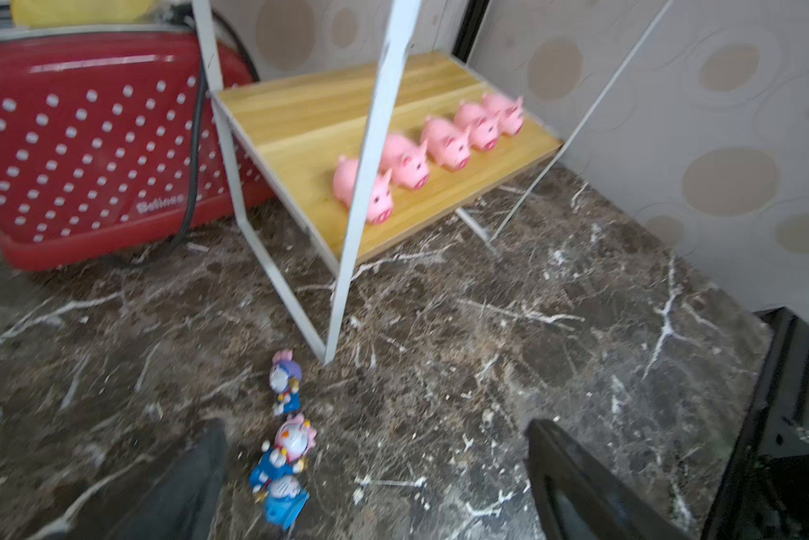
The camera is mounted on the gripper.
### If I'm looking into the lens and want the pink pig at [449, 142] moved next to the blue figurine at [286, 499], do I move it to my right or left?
right

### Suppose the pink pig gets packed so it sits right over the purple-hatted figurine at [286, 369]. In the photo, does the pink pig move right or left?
left

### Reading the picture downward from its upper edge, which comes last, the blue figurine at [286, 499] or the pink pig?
the blue figurine

